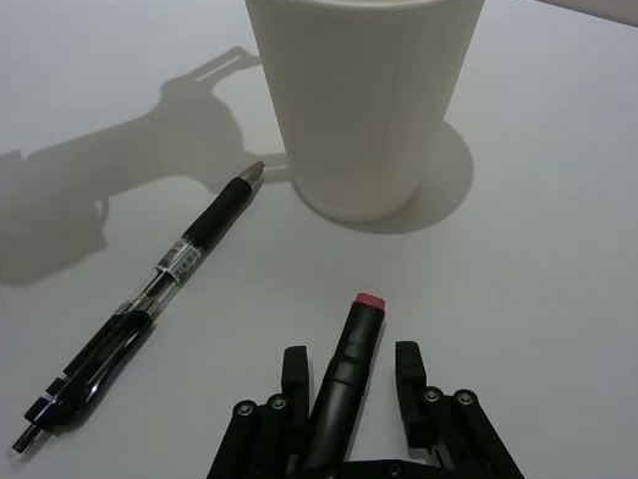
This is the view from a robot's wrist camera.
The vector from the red end cap at [372, 302] to the spot at pixel [520, 242] has a length of 3.1 inches.
The depth of the spot at pixel [554, 20] exceeds that of the red end cap at [372, 302] by 4.9 inches.
The distance between the lens and the spot at pixel [600, 458] is 6.7 inches.
The camera sees the spot at pixel [234, 277] at a depth of 8.3 inches.
